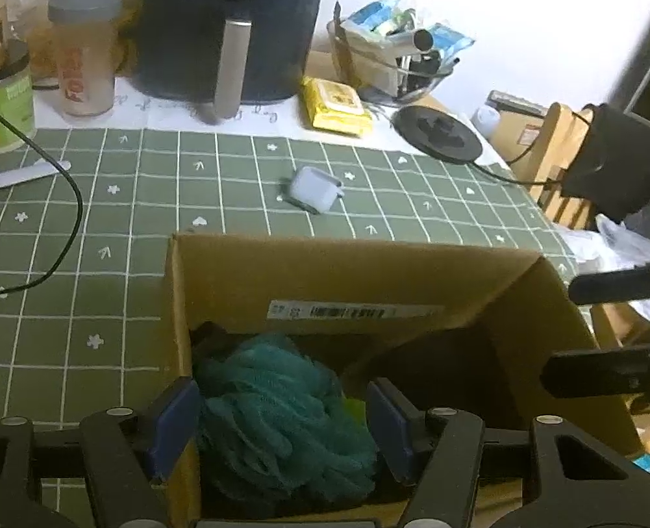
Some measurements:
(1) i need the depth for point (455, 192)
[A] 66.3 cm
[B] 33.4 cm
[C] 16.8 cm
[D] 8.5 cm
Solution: A
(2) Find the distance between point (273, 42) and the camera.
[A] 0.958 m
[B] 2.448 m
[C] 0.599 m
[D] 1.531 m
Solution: C
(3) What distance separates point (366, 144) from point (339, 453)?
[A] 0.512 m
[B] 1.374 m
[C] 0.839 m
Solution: A
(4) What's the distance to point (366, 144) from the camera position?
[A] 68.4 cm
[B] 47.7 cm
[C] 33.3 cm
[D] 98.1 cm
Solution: A
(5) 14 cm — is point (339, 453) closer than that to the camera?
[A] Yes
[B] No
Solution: B
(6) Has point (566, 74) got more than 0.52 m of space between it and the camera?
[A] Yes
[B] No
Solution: A
